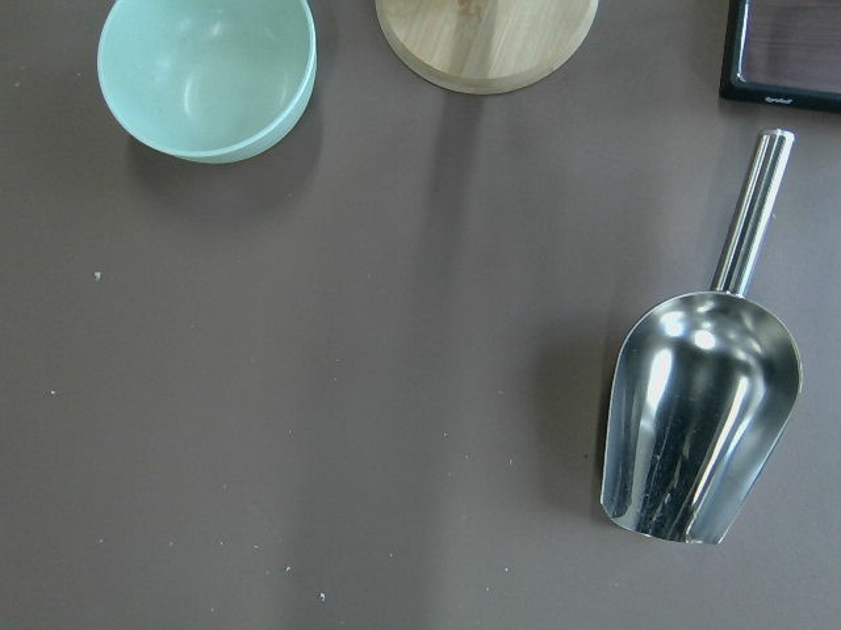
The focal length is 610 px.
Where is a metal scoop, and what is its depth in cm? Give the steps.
Location: (704, 390)
Edge pixels: (655, 308), (799, 368)
Size in pixels = √((799 - 655)² + (368 - 308)²) = 156 px
Actual size ≈ 8.1 cm
Depth = focal length × actual size / size in pixels = 610 × 8.1 / 156 = 31.7 cm
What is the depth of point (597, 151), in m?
0.394
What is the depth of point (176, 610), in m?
0.378
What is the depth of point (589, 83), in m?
0.400
